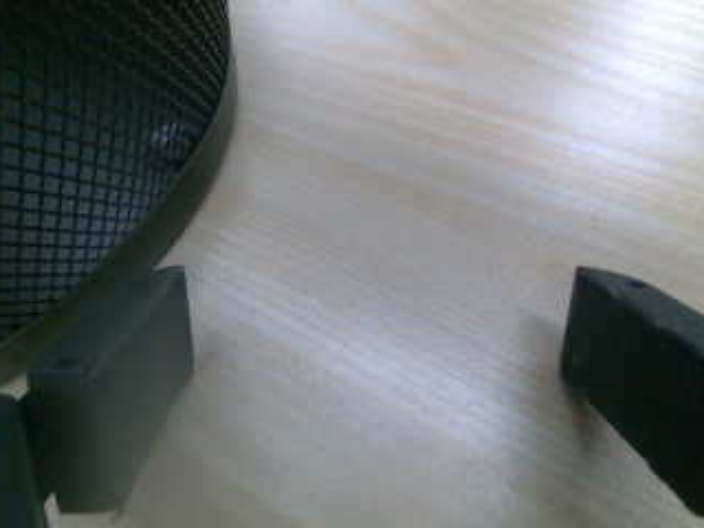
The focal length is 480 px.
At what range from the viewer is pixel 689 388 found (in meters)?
0.065

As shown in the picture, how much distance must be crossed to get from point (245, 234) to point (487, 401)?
70mm

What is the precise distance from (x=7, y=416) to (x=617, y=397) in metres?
0.087

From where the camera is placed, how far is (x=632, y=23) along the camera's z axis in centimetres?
16.6

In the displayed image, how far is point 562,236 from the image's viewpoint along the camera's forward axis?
12.5 centimetres

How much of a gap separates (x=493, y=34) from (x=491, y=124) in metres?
0.041

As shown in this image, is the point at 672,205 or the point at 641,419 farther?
the point at 672,205

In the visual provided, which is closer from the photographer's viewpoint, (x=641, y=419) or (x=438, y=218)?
(x=641, y=419)

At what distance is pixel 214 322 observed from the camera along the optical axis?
111mm

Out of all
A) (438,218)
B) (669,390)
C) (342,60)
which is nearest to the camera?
(669,390)

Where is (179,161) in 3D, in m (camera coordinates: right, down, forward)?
(-0.042, -0.025, 0.113)

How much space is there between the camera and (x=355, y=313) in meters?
0.113

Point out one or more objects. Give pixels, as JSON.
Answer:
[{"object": "mesh wastebasket", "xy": [9, 166]}]

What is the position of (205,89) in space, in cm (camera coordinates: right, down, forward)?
(-3.3, -3.9, 10.6)

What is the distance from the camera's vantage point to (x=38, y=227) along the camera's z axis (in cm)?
8.6

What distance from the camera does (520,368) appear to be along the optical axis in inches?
4.25

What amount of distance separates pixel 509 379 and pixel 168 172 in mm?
91

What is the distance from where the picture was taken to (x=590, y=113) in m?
0.146
